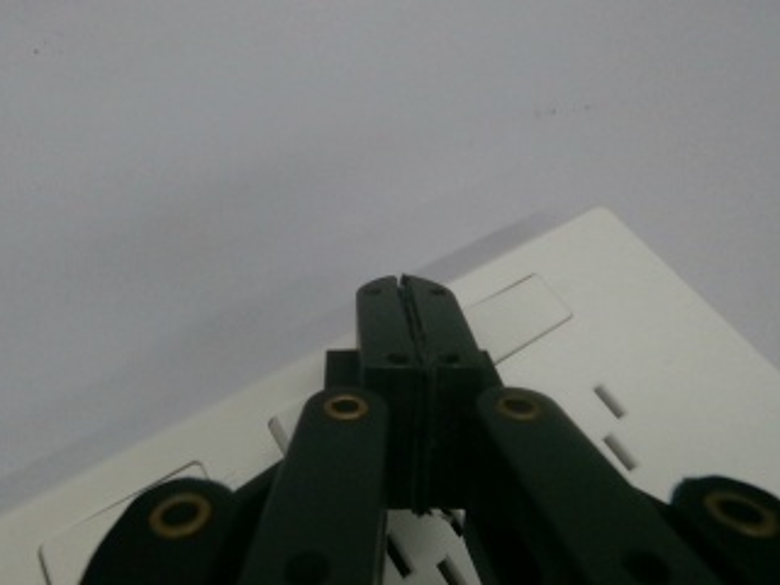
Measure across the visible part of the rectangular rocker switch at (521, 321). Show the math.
Real size ~ 1.3 cm
Edges: (503, 291), (533, 341)
Apparent size = sqrt((533 - 503)**2 + (341 - 291)**2) = 58 px
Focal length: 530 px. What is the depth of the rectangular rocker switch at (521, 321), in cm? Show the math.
Distance = focal length * real size / apparent size = 530 * 1.3 / 58 = 11.9 cm
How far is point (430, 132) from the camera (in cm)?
18.9
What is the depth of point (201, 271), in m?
0.152
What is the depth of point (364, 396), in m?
0.075
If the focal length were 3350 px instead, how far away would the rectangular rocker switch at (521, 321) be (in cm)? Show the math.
Distance = focal length * real size / apparent size = 3350 * 1.3 / 58 = 75.1 cm
